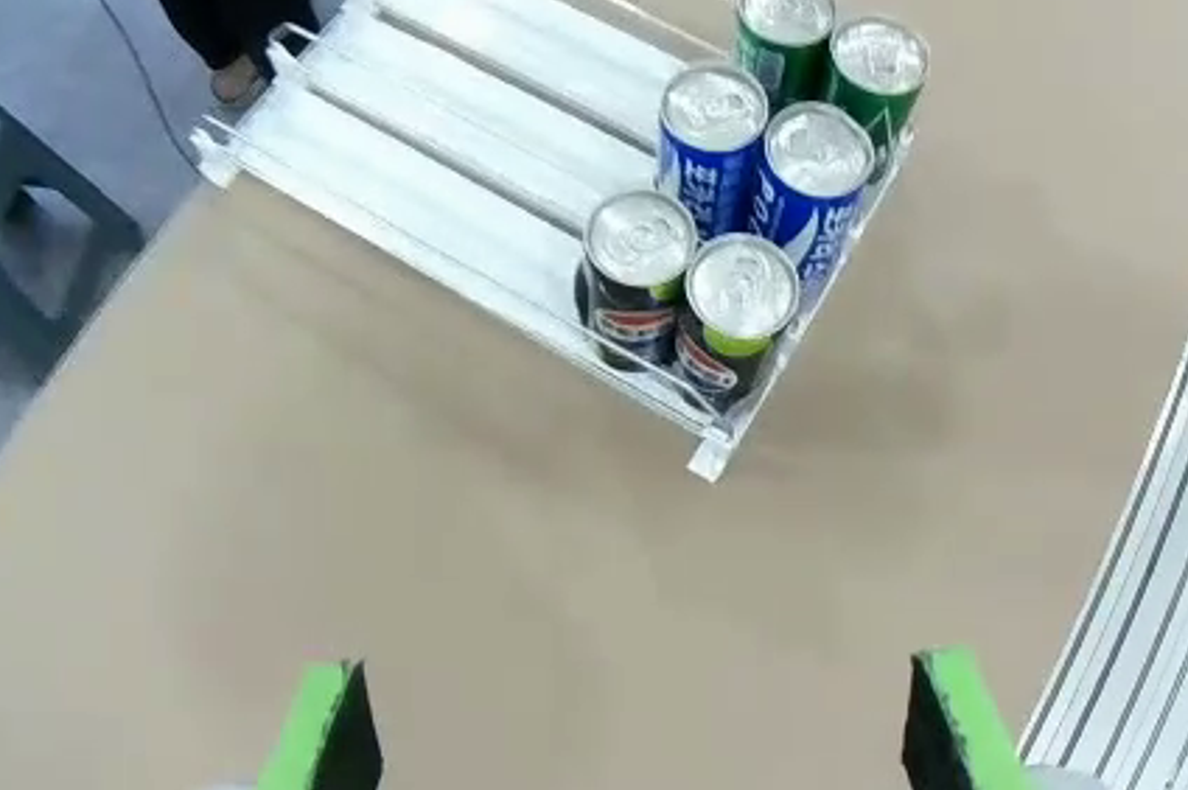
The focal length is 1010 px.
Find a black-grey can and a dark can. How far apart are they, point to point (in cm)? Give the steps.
Black-grey can: at (643, 233), depth ≈ 46.2 cm
Dark can: at (785, 9), depth ≈ 48.9 cm
Difference across the image ≈ 14.0 cm
Depth difference = 48.9 - 46.2 = 2.7 cm
Total distance = √(difference across the image² + depth difference²) = √(14.0² + 2.7²) = 14.3 cm
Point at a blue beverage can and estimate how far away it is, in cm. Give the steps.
Position in the image: (715, 107)
Edges: (659, 140), (755, 160)
Size in the image = √((755 - 659)² + (160 - 140)²) = 98 px
Actual size ≈ 4.6 cm
Depth = focal length · actual size / size in the image = 1010 · 4.6 / 98 = 47.4 cm
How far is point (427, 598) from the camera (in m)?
0.52
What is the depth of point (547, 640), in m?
0.52
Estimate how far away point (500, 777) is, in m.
0.49
